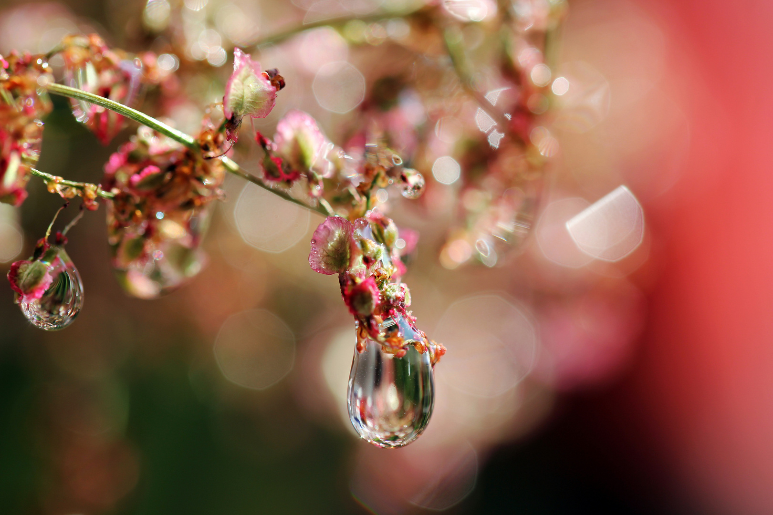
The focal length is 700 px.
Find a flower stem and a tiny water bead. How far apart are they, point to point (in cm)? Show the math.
Flower stem: pixel (174, 137), depth ≈ 2.5 cm
Tiny water bead: pixel (390, 395), depth ≈ 2.7 cm
Offset across the image ≈ 1.2 cm
Depth offset = 2.7 - 2.5 = 0.2 cm
Distance = sqrt(offset across the image^2 + depth offset^2) = sqrt(1.2^2 + 0.2^2) = 1.2 cm
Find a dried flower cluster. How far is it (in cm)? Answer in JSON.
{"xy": [158, 211], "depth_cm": 3.0}
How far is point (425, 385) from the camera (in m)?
0.027
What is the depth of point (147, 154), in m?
0.030
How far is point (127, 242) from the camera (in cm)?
3.1
